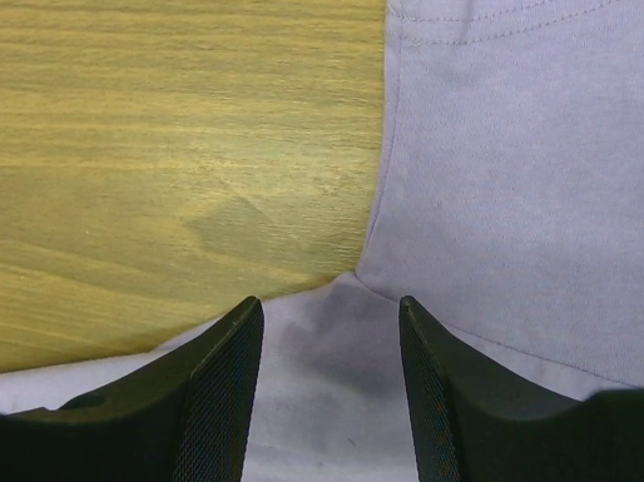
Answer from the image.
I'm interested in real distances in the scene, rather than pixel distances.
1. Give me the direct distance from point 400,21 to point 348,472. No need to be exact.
The distance is about 6 inches.
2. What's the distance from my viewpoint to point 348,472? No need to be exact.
Close to 7 inches.
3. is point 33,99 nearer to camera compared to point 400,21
no
